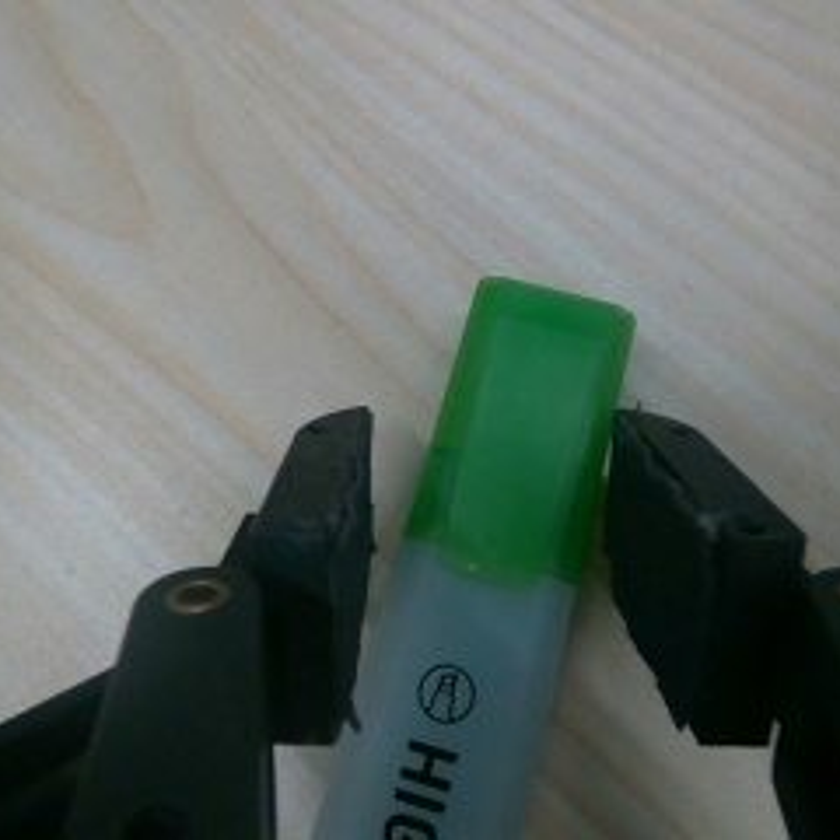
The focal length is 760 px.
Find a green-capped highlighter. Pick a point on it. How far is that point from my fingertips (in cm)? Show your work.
Where the fingertips would meet: at (485, 463), depth ≈ 11.2 cm
Green-capped highlighter: at (435, 764), depth ≈ 9.3 cm
Ahead = object depth - fingertip depth = 9.3 - 11.2 = -1.9 cm
Right of the fingertips ≈ -0.8 cm
Down from the fingertips ≈ 3.6 cm
Straight-line distance = sqrt(ahead^2 + right^2 + down^2) = sqrt((-1.9)^2 + (-0.8)^2 + 3.6^2) = 4.1 cm
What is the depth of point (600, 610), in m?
0.109
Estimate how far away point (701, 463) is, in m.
0.079
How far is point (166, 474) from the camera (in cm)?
11.7
